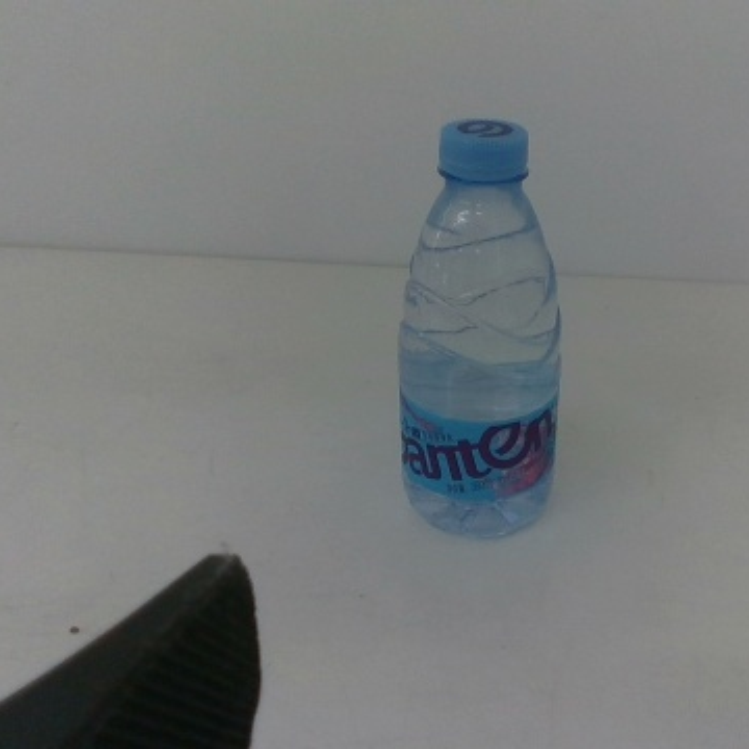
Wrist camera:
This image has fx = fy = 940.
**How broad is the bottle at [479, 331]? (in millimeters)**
60 mm

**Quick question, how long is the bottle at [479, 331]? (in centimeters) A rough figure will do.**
17 cm

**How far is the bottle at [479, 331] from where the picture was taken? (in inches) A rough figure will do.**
13 in

